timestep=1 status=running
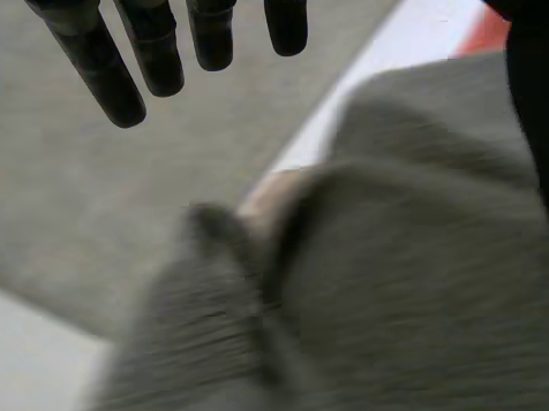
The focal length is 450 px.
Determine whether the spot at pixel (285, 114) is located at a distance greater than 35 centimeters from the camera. Yes.
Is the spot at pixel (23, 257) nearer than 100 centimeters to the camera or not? Yes.
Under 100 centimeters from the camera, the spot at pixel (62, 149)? Yes.
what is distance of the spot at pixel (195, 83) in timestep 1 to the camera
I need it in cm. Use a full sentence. In camera coordinates, the spot at pixel (195, 83) in timestep 1 has a depth of 50.7 centimeters.
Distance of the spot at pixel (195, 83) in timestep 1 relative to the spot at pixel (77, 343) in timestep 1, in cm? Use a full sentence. A string stretched from the spot at pixel (77, 343) in timestep 1 to the spot at pixel (195, 83) in timestep 1 would measure 31.5 centimeters.
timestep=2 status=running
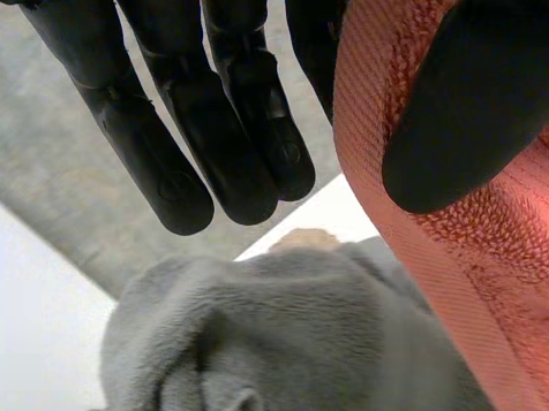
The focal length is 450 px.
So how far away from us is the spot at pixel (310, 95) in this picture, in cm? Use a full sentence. The distance from the camera to the spot at pixel (310, 95) is 63.2 centimeters.
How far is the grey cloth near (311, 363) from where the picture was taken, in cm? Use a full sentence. The depth at the grey cloth near (311, 363) is 23.7 centimeters.
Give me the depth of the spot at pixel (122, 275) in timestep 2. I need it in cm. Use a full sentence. The camera's distance to the spot at pixel (122, 275) in timestep 2 comes out to 65.4 centimeters.
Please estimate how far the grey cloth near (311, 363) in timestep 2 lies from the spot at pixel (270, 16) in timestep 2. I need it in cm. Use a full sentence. From the grey cloth near (311, 363) in timestep 2 to the spot at pixel (270, 16) in timestep 2 it is 48.0 centimeters.
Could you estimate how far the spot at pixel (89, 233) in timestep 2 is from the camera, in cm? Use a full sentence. The spot at pixel (89, 233) in timestep 2 sits 62.6 centimeters from the camera.
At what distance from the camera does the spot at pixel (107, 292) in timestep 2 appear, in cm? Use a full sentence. The distance between the lens and the spot at pixel (107, 292) in timestep 2 is 65.2 centimeters.
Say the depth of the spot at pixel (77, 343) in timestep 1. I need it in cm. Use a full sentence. Seen from the camera, the spot at pixel (77, 343) in timestep 1 lies at a depth of 50.3 centimeters.
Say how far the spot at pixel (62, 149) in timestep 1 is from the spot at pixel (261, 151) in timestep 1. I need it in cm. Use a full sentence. As the crow flies, the spot at pixel (62, 149) in timestep 1 to the spot at pixel (261, 151) in timestep 1 is 21.4 centimeters.
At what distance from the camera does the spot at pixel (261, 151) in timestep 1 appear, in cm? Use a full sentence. The depth at the spot at pixel (261, 151) in timestep 1 is 54.9 centimeters.
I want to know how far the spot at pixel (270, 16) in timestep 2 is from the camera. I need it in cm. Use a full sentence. The distance between the lens and the spot at pixel (270, 16) in timestep 2 is 58.9 centimeters.
